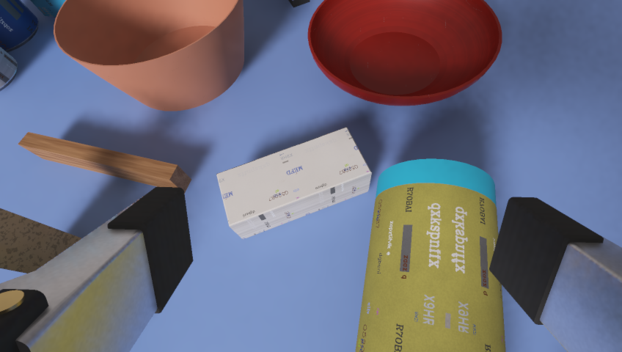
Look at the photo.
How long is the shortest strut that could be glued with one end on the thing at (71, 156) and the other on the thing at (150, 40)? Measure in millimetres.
53

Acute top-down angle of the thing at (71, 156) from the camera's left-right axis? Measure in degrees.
16

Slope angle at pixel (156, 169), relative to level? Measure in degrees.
0

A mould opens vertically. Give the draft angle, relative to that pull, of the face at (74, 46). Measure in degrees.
14

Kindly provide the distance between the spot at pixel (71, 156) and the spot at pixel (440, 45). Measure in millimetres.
336

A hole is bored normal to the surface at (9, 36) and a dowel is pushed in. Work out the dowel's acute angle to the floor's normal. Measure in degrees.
90

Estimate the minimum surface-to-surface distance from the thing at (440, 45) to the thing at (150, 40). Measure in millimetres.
58

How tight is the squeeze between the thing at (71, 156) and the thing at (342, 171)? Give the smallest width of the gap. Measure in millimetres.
37

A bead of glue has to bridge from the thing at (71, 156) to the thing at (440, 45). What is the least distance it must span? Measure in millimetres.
135

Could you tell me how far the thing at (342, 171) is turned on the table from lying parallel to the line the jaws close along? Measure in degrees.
22

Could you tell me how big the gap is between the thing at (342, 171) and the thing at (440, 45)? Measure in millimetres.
27

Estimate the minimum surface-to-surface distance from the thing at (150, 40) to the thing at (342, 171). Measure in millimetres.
90

